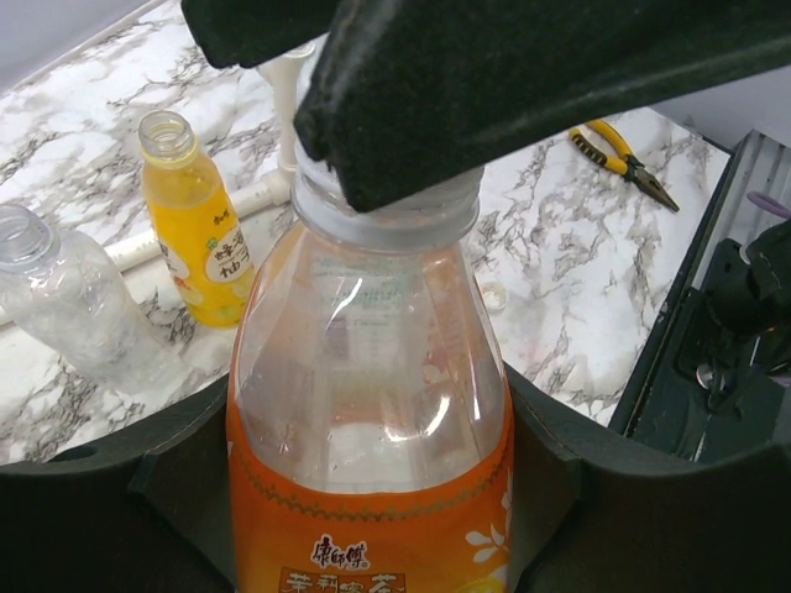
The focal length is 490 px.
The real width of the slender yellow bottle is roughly 5 cm.
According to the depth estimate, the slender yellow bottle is 30 cm from the camera.
